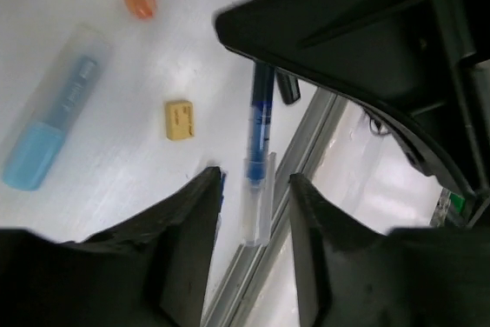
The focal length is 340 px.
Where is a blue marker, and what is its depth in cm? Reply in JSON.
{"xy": [39, 143], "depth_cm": 22.6}
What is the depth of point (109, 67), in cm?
26.1
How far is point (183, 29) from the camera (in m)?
0.297
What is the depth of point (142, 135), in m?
0.290
